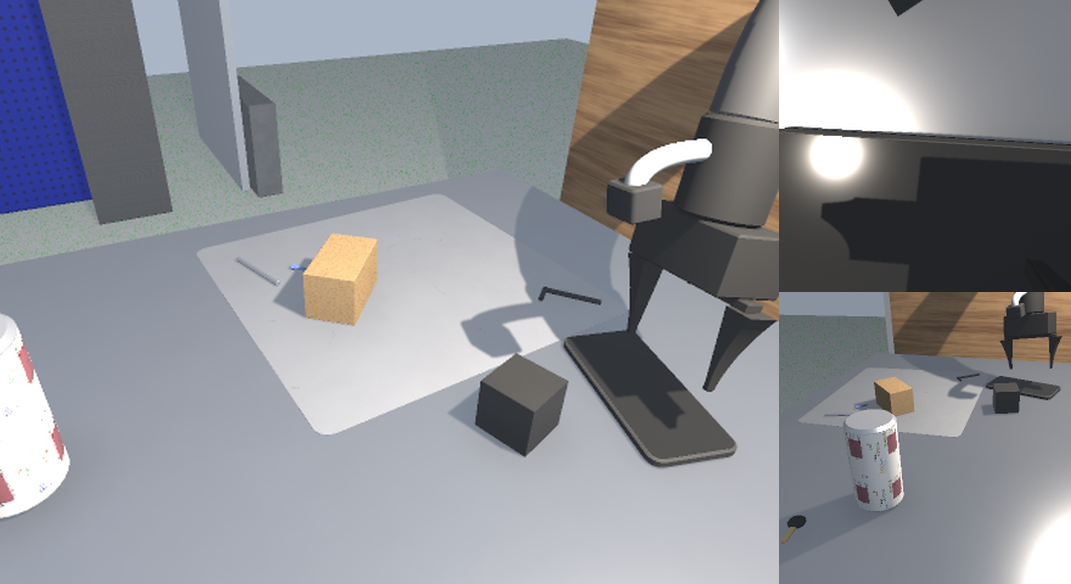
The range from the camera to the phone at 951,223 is 6 inches.
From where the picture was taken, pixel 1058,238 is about 6 inches away.
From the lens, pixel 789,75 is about 6 inches away.
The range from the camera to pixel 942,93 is 6 inches.
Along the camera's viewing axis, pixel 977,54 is 6 inches out.
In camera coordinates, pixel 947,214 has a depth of 6 inches.
